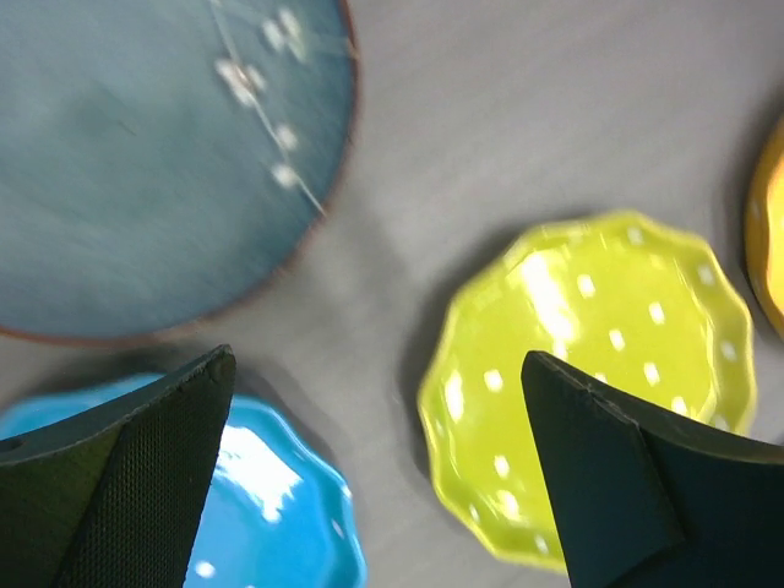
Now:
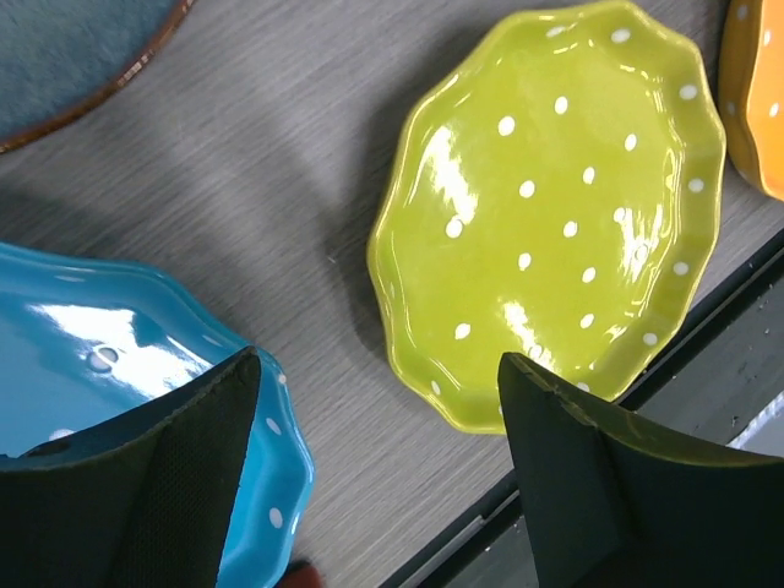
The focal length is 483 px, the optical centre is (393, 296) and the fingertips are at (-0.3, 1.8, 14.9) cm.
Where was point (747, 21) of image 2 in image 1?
[759, 217]
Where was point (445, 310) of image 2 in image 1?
[486, 449]
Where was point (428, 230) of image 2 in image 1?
[471, 382]
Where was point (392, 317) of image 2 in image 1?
[437, 449]
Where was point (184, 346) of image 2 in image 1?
[281, 458]
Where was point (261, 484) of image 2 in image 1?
[324, 578]
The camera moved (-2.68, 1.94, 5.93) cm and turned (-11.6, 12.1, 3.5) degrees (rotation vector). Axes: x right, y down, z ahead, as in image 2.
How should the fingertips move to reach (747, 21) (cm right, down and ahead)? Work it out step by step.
Same point in image 1: (759, 217)
Lens distortion: small
Without the rotation = (759, 217) rotated by (11.6, -12.1, -3.5) degrees = (626, 110)
Disparity in x = 626 - 747 = -121 px
Pixels from centre = 626 - 393 = 233 px
Depth = (focal length * move right - pixels from centre * move ahead) / disparity = (483 * (-2.68) - 233 * 5.93) / (-121) = (-1294.44 - 1381.69) / (-121) = -2676.13 / (-121) = 22.1 cm
Right of the camera ~ 16.4 cm
Down from the camera ~ -12.8 cm
From the fingertips = (right, down, depth) - fingertips = (16.4, -12.8, 22.1) - (-0.3, 1.8, 14.9) = (16.7, -14.6, 7.2) cm
If I closed now, would that point be between the fingertips? no
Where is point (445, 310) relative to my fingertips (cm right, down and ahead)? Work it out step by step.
Same point in image 1: (486, 449)
Lens distortion: small
Without the rotation = (486, 449) rotated by (11.6, -12.1, -3.5) degrees = (387, 342)
Disparity in x = 387 - 445 = -58 px
Pixels from centre = 387 - 393 = -6 px
Depth = (focal length * move right - pixels from centre * move ahead) / disparity = (483 * (-2.68) - (-6) * 5.93) / (-58) = (-1294.44 - (-35.58)) / (-58) = -1258.86 / (-58) = 21.7 cm
Right of the camera = (x - centre x) * depth / focal length = (445 - 393) * 21.7 / 483 = 2.3 cm
Down from the camera = (y - centre y) * depth / focal length = (310 - 296) * 21.7 / 483 = 0.6 cm
From the fingertips = (right, down, depth) - fingertips = (2.3, 0.6, 21.7) - (-0.3, 1.8, 14.9) = (2.6, -1.2, 6.8) cm
If I closed now, would that point be between the fingertips? no
